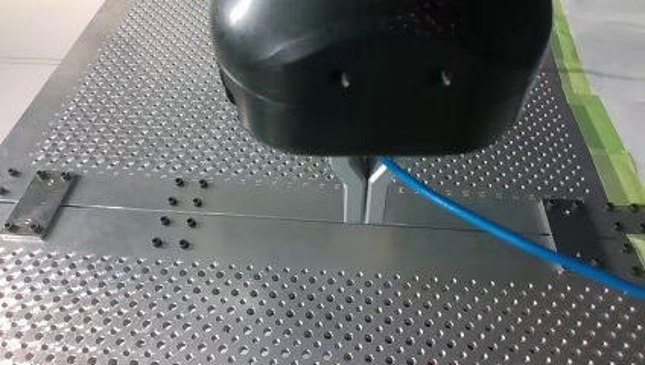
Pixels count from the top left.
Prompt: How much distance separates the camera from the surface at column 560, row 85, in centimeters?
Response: 71.3

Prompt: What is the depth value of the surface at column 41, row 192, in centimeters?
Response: 55.9

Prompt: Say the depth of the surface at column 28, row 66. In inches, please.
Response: 29.5

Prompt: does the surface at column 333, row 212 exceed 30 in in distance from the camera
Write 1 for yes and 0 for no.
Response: 0

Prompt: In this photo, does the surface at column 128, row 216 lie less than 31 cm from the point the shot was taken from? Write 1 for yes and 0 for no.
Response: 0

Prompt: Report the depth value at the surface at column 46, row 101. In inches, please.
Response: 26.5

